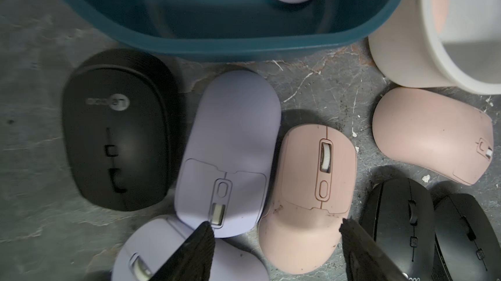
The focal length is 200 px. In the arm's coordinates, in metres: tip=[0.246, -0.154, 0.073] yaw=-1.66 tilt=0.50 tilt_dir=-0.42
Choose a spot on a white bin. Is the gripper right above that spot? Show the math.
White bin: at (493, 52)
Going straight down, the gripper lands at: (269, 205)
Error right in the picture: about 0.210 m
Error up in the picture: about 0.113 m
Picture right, in the arm's axes = (cos(yaw), sin(yaw)) = (cos(-1.66), sin(-1.66)) = (-0.089, -0.996)
Picture up, in the arm's axes = (-sin(yaw), cos(yaw)) = (0.996, -0.089)
Move = error right * picture right + error up * picture up = 0.210 * (-0.089, -0.996) + 0.113 * (0.996, -0.089) = (0.094, -0.219) m
New position = tip + move = (0.246, -0.154) + (0.094, -0.219) = (0.340, -0.373) m
Distance to move = sqrt(0.094^2 + (-0.219)^2) = 0.238 m
Lined up (within 0.02 m)? 0.238 >= 0.02, so no
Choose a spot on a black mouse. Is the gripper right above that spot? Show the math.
Black mouse: at (121, 91)
Going straight down, the gripper lands at: (269, 205)
Error right in the picture: about -0.084 m
Error up in the picture: about 0.069 m
Picture right, in the arm's axes = (cos(yaw), sin(yaw)) = (cos(-1.66), sin(-1.66)) = (-0.089, -0.996)
Picture up, in the arm's axes = (-sin(yaw), cos(yaw)) = (0.996, -0.089)
Move = error right * picture right + error up * picture up = -0.084 * (-0.089, -0.996) + 0.069 * (0.996, -0.089) = (0.076, 0.078) m
New position = tip + move = (0.246, -0.154) + (0.076, 0.078) = (0.322, -0.076) m
Distance to move = sqrt(0.076^2 + 0.078^2) = 0.109 m
Lined up (within 0.02 m)? 0.109 >= 0.02, so no
